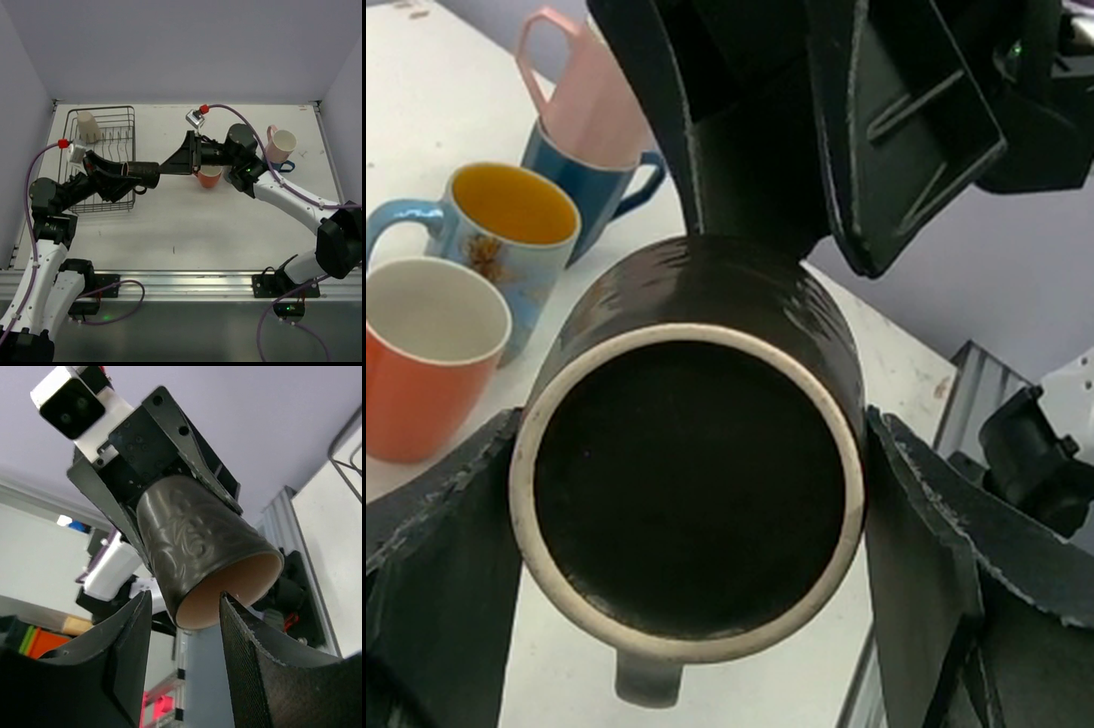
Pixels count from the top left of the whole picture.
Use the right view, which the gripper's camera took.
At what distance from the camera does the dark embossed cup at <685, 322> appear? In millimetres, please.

about 112 millimetres

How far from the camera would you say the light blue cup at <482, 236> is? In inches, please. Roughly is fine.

about 19 inches

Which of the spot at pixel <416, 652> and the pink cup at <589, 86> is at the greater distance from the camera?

the pink cup at <589, 86>

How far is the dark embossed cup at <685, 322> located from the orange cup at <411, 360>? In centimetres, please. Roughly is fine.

about 34 centimetres

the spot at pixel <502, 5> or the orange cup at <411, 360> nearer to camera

the orange cup at <411, 360>

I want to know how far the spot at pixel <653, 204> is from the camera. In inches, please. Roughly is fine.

about 32 inches

